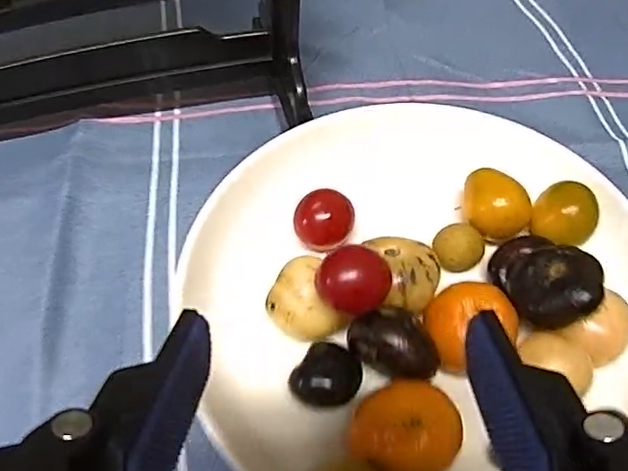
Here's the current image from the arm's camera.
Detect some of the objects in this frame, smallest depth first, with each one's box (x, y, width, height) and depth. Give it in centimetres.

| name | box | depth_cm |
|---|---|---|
| beige egg | [518, 331, 76, 67] | 21.5 |
| red cherry tomato | [315, 244, 78, 72] | 21.8 |
| black round fruit | [288, 342, 75, 66] | 22.1 |
| black round fruit | [506, 245, 99, 85] | 23.0 |
| beige egg | [266, 255, 81, 87] | 23.8 |
| beige egg | [364, 236, 77, 78] | 24.5 |
| speckled yellow fruit | [432, 223, 54, 50] | 27.4 |
| speckled yellow fruit | [530, 181, 69, 65] | 27.7 |
| red cherry tomato | [293, 188, 61, 63] | 27.8 |
| speckled yellow fruit | [462, 167, 69, 75] | 28.2 |

